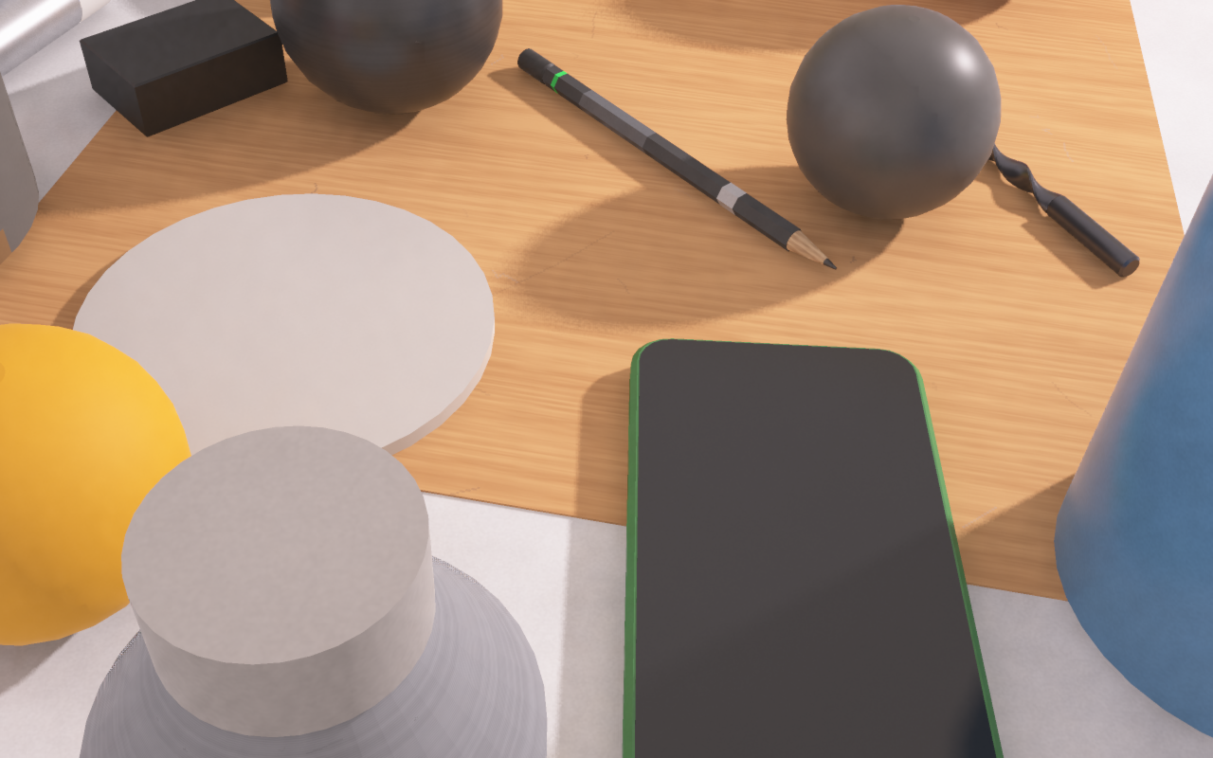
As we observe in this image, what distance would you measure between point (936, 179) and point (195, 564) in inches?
9.80

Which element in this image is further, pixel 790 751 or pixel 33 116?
pixel 33 116

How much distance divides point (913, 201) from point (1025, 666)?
0.130 metres

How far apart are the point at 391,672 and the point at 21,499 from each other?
0.117 meters

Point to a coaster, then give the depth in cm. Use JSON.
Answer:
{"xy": [300, 318], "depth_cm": 31.4}

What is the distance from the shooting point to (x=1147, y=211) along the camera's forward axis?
368 millimetres

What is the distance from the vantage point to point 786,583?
258mm

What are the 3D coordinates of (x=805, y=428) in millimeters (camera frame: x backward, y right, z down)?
(-289, 45, 11)

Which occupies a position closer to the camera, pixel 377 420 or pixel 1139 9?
pixel 377 420

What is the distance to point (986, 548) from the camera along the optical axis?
27.7 cm

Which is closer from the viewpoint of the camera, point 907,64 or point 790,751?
point 790,751

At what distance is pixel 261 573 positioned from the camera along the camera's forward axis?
12.4 centimetres

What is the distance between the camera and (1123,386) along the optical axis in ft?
0.815

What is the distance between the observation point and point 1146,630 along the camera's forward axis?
245 millimetres

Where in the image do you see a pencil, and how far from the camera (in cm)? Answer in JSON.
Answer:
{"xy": [672, 157], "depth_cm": 36.7}

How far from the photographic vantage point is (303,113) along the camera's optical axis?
0.385 meters

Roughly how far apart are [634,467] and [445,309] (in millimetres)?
71

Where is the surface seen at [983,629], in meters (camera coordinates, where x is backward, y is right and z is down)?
(-0.263, 0.078, 0.052)

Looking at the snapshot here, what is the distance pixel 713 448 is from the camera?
0.283m
